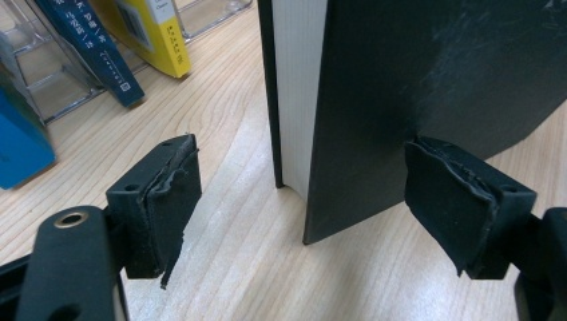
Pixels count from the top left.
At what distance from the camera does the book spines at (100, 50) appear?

15.8 cm

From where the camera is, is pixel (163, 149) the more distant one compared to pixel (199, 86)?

no

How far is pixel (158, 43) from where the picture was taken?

18.4 cm

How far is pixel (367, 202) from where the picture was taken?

12.8 cm

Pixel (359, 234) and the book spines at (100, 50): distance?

16.8 cm

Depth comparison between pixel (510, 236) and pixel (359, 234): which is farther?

pixel (359, 234)

